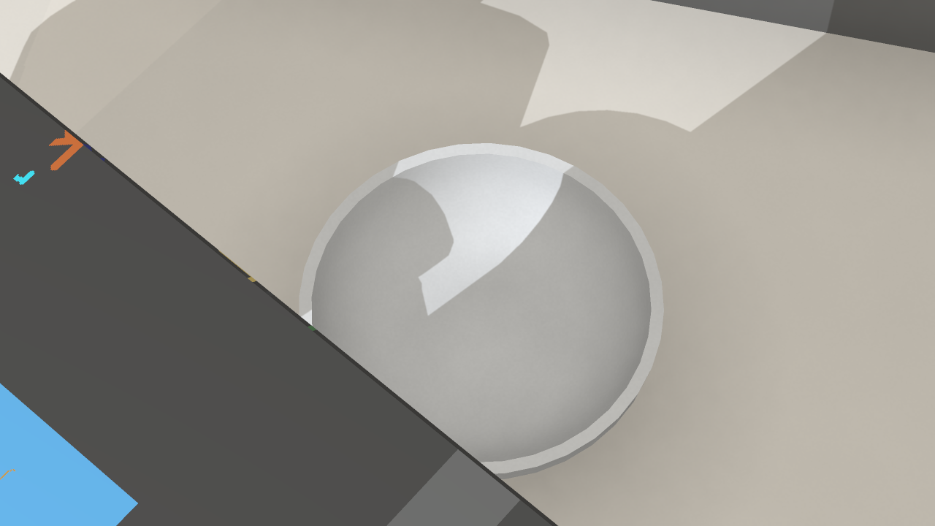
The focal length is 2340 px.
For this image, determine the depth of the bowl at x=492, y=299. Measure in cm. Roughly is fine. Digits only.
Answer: 58
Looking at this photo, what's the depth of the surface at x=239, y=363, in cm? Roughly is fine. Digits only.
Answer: 35
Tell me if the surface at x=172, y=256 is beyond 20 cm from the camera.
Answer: yes
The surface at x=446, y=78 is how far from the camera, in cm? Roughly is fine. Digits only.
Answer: 61
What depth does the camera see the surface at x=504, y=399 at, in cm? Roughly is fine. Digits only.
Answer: 57
